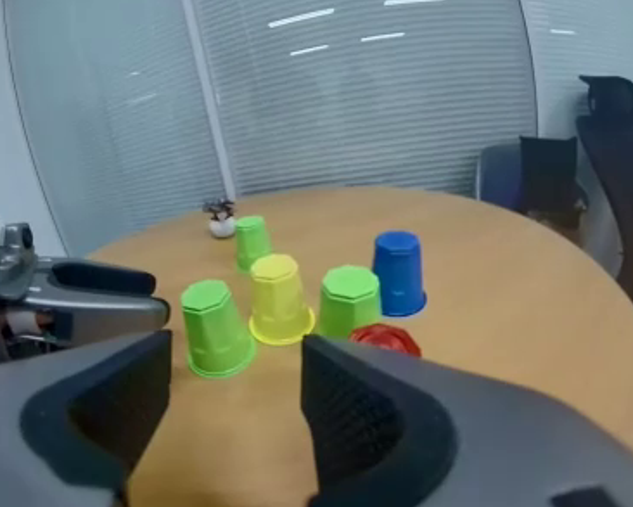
Looking at the spot at pixel (189, 385) and the spot at pixel (305, 19), what sits nearer the lens is the spot at pixel (189, 385).
The estimated depth of the spot at pixel (184, 222) from the camera is 67 cm.
The camera sees the spot at pixel (367, 227) at a depth of 53 cm.
The spot at pixel (346, 269) and the spot at pixel (7, 244) differ in depth, and the closer of them is the spot at pixel (7, 244).
A string stretched from the spot at pixel (367, 227) to the spot at pixel (346, 269) would measure 29 cm.
The estimated depth of the spot at pixel (57, 327) from the camera is 11 cm.
